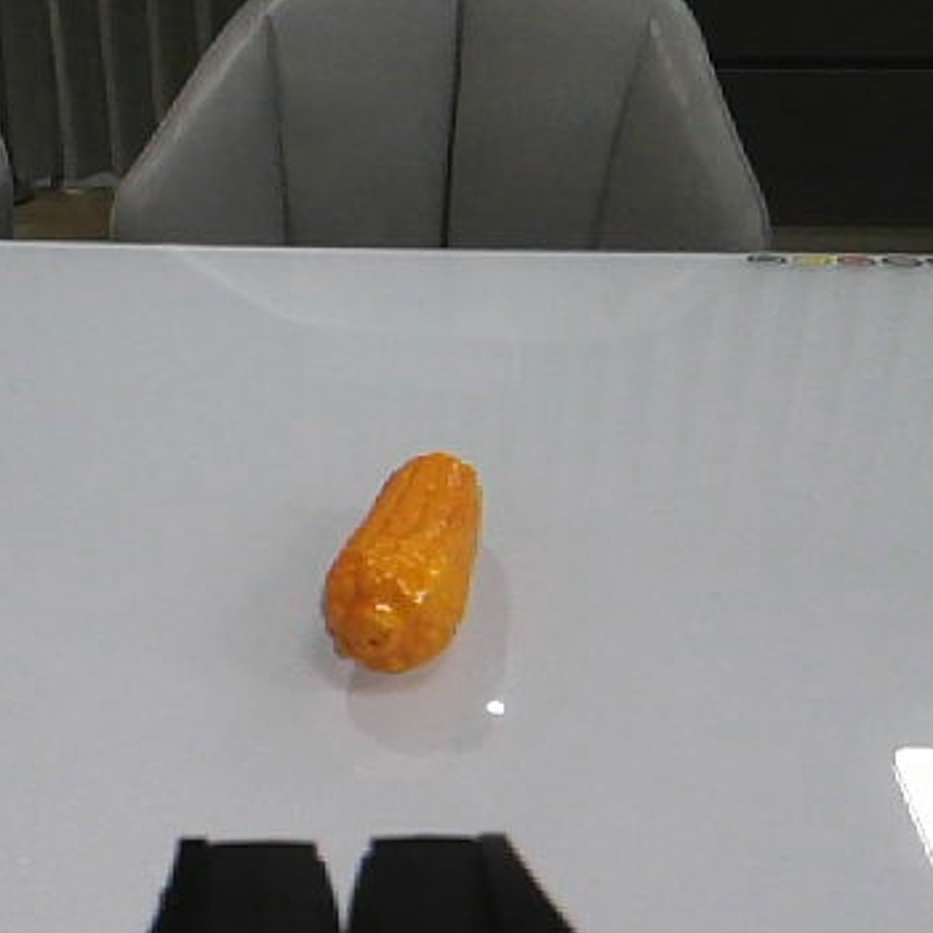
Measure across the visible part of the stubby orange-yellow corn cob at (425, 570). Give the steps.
Real size ≈ 4.4 cm
Endpoints: (353, 534), (470, 592)
Size in pixels = sqrt((470 - 353)^2 + (592 - 534)^2) = 131 px
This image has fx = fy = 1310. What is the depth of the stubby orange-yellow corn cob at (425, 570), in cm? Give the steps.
Distance = focal length * real size / size in pixels = 1310 * 4.4 / 131 = 44.0 cm
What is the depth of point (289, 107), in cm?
101.8
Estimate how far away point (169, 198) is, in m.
0.99
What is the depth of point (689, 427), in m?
0.62
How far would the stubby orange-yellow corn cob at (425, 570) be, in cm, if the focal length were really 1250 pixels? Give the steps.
Distance = focal length * real size / size in pixels = 1250 * 4.4 / 131 = 42.0 cm
